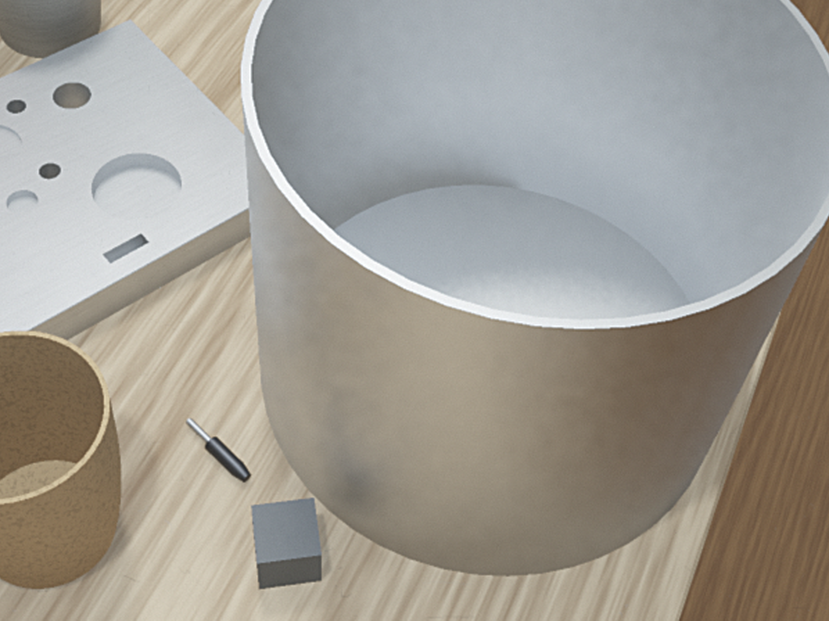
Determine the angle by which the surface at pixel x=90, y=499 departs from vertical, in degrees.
2

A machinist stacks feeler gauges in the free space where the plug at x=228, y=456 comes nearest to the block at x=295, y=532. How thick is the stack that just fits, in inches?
1.0

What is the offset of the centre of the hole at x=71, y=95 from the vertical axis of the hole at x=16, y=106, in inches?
1.3

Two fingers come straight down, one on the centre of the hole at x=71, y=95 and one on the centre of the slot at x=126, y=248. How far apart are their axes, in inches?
4.7

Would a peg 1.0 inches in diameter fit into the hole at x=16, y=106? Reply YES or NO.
NO.

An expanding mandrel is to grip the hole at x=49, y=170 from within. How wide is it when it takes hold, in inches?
0.5

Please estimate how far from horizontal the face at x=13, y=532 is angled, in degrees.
88

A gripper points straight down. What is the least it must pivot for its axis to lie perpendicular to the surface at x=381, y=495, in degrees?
90

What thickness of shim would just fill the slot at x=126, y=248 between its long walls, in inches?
0.3

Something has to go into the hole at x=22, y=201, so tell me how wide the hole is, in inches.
0.7

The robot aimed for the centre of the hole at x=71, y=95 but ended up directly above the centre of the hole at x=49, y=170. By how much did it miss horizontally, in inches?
2.3

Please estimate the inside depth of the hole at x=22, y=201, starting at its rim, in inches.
0.2

